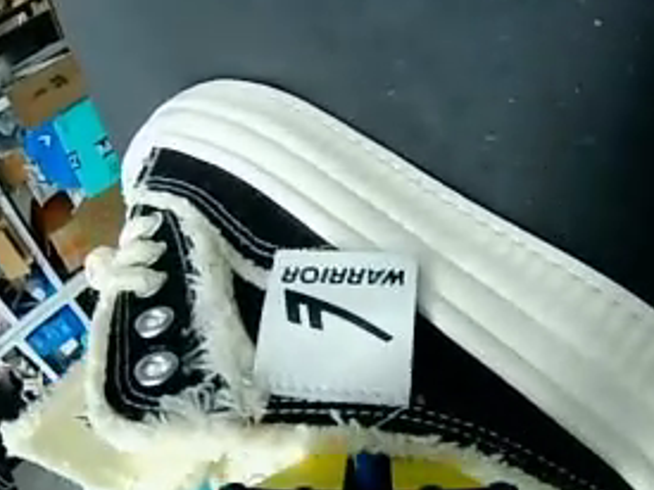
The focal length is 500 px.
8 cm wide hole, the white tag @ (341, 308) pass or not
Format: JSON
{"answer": true}
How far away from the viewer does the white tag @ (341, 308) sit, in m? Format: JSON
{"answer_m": 0.110}
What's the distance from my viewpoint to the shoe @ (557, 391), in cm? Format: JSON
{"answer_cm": 9.6}
